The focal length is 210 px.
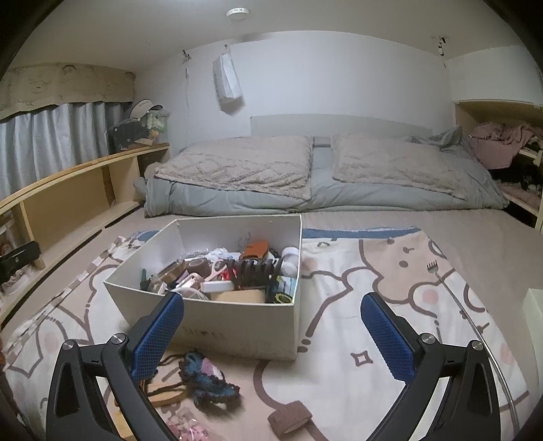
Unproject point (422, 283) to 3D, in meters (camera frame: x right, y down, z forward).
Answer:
(0.303, 0.102, 0.340)

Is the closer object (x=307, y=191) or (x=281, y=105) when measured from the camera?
(x=307, y=191)

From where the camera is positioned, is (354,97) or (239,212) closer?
(239,212)

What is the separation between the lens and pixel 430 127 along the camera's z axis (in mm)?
926

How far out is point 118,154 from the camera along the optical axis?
727 millimetres

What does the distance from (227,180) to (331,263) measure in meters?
0.559

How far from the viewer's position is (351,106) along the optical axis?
0.964 m

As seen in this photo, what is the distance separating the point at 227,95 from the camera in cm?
90.2

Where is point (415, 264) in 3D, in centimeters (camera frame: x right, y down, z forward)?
(32.7, 7.3, 39.9)

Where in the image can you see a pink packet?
(190, 431)

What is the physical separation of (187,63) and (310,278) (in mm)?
1380

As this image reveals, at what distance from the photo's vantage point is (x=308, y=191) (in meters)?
0.782

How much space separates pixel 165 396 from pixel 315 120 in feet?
4.044

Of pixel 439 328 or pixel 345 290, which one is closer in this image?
pixel 439 328

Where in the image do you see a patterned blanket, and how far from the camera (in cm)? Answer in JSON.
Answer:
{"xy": [373, 271], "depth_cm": 40.4}

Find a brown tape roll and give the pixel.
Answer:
(290, 419)

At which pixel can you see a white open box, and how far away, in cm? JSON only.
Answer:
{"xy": [237, 325], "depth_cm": 22.2}

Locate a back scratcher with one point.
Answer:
[451, 291]

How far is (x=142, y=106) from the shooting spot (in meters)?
0.867

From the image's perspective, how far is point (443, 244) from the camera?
46.1 cm

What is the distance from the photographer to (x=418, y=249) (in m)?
0.433

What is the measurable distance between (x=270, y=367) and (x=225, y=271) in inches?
7.39
